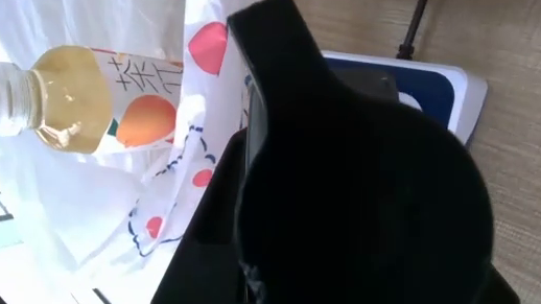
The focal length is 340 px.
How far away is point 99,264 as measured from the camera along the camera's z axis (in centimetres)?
23.6

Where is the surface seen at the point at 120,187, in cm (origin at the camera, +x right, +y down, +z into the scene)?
(-12.5, 3.0, 28.6)

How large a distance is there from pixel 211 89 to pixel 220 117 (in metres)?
0.017

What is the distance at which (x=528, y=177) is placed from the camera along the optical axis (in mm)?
179

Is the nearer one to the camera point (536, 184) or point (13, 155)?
point (536, 184)

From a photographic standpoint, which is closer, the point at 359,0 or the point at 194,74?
the point at 194,74

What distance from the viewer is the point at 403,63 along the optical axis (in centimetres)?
16.1

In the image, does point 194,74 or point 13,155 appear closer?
point 194,74

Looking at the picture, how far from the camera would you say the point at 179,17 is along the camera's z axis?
321 millimetres

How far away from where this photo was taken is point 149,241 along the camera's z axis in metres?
0.215

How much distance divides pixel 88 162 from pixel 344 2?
0.233 metres

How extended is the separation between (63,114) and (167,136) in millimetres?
66

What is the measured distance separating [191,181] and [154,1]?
0.195 metres

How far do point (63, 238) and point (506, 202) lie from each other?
0.981 feet

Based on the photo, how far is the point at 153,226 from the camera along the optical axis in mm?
214

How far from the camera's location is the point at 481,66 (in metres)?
0.190

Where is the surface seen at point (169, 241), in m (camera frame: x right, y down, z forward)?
(-0.065, 0.058, 0.219)

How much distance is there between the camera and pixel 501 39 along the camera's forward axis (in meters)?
0.184

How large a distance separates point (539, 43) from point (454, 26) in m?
0.043

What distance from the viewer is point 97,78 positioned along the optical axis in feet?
0.655

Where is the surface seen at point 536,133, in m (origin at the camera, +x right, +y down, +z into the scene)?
(0.140, -0.010, 0.176)
